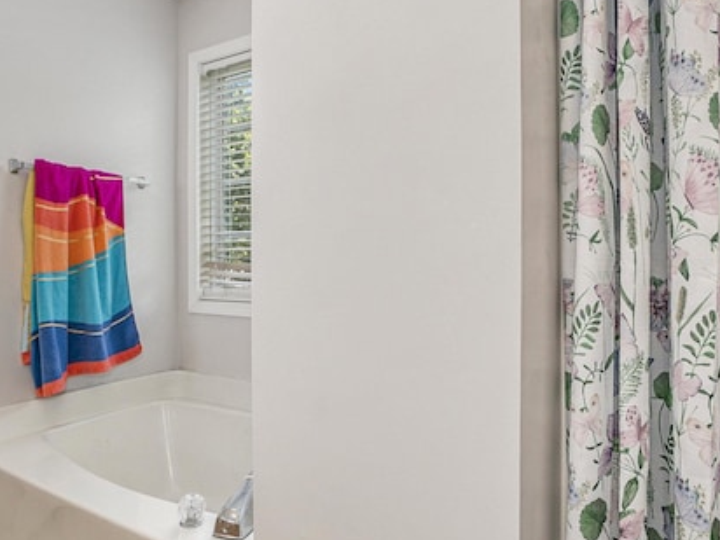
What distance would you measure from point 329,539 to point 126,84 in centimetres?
240

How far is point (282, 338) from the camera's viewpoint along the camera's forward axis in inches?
44.0

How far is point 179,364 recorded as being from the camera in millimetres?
2974

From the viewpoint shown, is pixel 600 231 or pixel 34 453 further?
pixel 34 453

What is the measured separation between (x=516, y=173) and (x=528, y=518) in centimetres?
53

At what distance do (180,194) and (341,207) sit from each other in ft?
7.07

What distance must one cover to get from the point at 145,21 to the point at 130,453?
210 cm

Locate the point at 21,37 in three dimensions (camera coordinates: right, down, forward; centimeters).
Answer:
(-140, -96, 228)

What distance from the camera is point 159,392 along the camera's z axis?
2844 millimetres

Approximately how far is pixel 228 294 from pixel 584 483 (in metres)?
2.17

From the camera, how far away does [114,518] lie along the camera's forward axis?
159cm

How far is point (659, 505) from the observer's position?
0.97m

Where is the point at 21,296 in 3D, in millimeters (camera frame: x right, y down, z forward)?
(-1404, 108, 2302)

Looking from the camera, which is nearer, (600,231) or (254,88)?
(600,231)

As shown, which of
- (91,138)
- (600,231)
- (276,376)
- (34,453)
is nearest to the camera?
(600,231)

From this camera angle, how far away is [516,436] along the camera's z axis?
84cm

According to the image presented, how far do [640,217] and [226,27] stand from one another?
244cm

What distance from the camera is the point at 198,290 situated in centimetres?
290

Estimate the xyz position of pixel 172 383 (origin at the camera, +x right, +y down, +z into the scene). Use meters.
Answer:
(-0.98, 0.59, 2.90)

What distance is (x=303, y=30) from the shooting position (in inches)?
42.0

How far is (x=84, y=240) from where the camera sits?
2.41 meters

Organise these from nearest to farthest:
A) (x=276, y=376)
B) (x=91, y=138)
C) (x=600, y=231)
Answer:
(x=600, y=231) < (x=276, y=376) < (x=91, y=138)

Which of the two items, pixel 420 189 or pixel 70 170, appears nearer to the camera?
pixel 420 189
